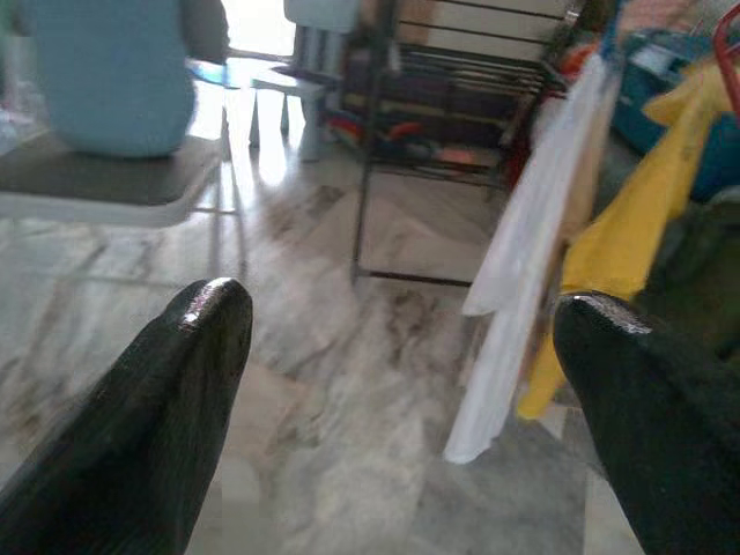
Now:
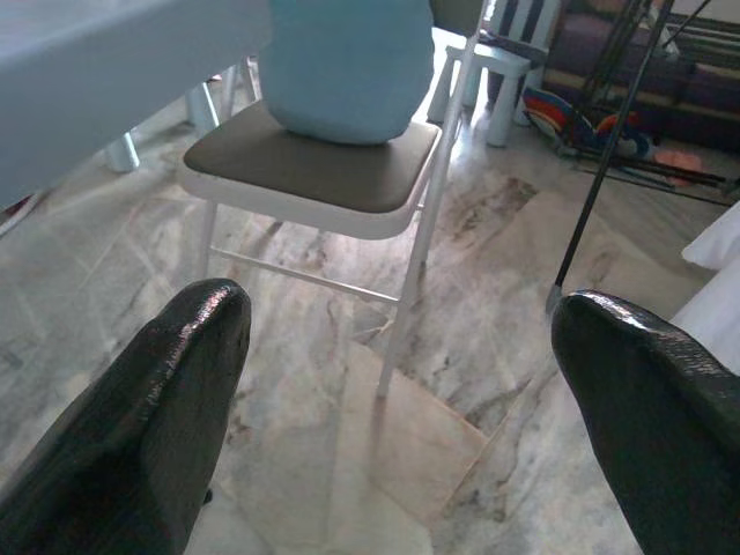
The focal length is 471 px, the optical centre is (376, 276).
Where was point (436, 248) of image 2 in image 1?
[257, 249]
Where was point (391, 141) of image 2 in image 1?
[174, 153]
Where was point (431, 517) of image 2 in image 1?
[255, 454]
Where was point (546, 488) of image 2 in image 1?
[351, 413]
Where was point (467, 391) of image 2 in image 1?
[285, 355]
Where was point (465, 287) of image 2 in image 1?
[282, 276]
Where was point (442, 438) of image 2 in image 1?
[264, 395]
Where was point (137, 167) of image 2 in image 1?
out of view
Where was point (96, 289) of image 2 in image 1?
out of view
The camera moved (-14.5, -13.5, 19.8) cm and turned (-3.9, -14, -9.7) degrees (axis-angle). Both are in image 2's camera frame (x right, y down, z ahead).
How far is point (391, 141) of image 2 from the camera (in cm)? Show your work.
In image 1: (174, 153)
Lens distortion: small
Corrected for the turn = (174, 153) rotated by (3.9, 14, 9.7) degrees = (321, 106)
Parallax in x = 321 - 391 = -70 px
Pixels from centre = 321 - 376 = -55 px
Depth = (focal length · move right - pixels from centre · move ahead) / parallax = (471 · (-14.5) - (-55) · 19.8) / (-70) = (-6829.5 - (-1089)) / (-70) = -5740.5 / (-70) = 82.0 cm
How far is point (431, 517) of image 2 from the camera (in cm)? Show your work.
In image 1: (255, 454)
Lens distortion: small
Corrected for the turn = (255, 454) rotated by (3.9, 14, 9.7) degrees = (350, 400)
Parallax in y = 400 - 517 = -117 px
Pixels from centre = 400 - 276 = 124 px
Depth = (focal length · move down - pixels from centre · move ahead) / parallax = (471 · (-13.5) - 124 · 19.8) / (-117) = (-6358.5 - 2455.2) / (-117) = -8813.7 / (-117) = 75.3 cm
